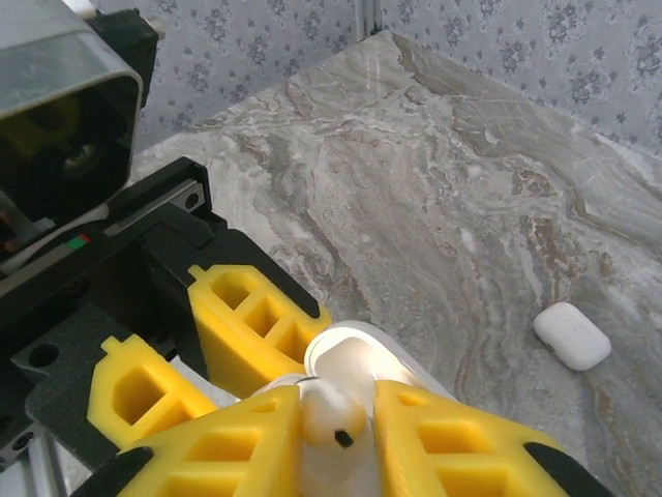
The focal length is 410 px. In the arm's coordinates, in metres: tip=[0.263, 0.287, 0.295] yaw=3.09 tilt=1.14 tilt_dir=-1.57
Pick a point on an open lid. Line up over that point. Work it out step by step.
Open lid: at (362, 347)
Going straight down, the gripper lands at: (337, 401)
Gap right in the image ≈ 0.006 m
Gap up in the image ≈ 0.010 m
Image right, in the arm's axes = (cos(yaw), sin(yaw)) = (cos(3.09), sin(3.09)) = (-0.999, 0.052)
Image up, in the arm's axes = (-sin(yaw), cos(yaw)) = (-0.052, -0.999)
Move = gap right × image right + gap up × image up = 0.006 × (-0.999, 0.052) + 0.010 × (-0.052, -0.999) = (-0.007, -0.010) m
Goal = tip + move = (0.263, 0.287) + (-0.007, -0.010) = (0.256, 0.277) m
Length of the move = √((-0.007)² + (-0.010)²) = 0.012 m
Lined up before the move (within 0.02 m)? 0.012 < 0.02, so yes
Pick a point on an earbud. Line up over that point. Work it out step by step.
Earbud: at (336, 413)
Going straight down, the gripper lands at: (337, 401)
Gap right in the image ≈ 0.000 m
Gap up in the image ≈ -0.006 m
Image right, in the arm's axes = (cos(yaw), sin(yaw)) = (cos(3.09), sin(3.09)) = (-0.999, 0.052)
Image up, in the arm's axes = (-sin(yaw), cos(yaw)) = (-0.052, -0.999)
Move = gap right × image right + gap up × image up = 0.000 × (-0.999, 0.052) + (-0.006) × (-0.052, -0.999) = (0.000, 0.006) m
Goal = tip + move = (0.263, 0.287) + (0.000, 0.006) = (0.263, 0.293) m
Length of the move = √(0.000² + 0.006²) = 0.006 m
Lined up before the move (within 0.02 m)? 0.006 < 0.02, so yes
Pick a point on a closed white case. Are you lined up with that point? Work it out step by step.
Closed white case: at (571, 335)
Going straight down, the gripper lands at: (337, 401)
Gap right in the image ≈ 0.182 m
Gap up in the image ≈ 0.130 m
Image right, in the arm's axes = (cos(yaw), sin(yaw)) = (cos(3.09), sin(3.09)) = (-0.999, 0.052)
Image up, in the arm's axes = (-sin(yaw), cos(yaw)) = (-0.052, -0.999)
Move = gap right × image right + gap up × image up = 0.182 × (-0.999, 0.052) + 0.130 × (-0.052, -0.999) = (-0.189, -0.120) m
Goal = tip + move = (0.263, 0.287) + (-0.189, -0.120) = (0.074, 0.167) m
Length of the move = √((-0.189)² + (-0.120)²) = 0.224 m
Lined up (within 0.02 m)? 0.224 ≥ 0.02, so no
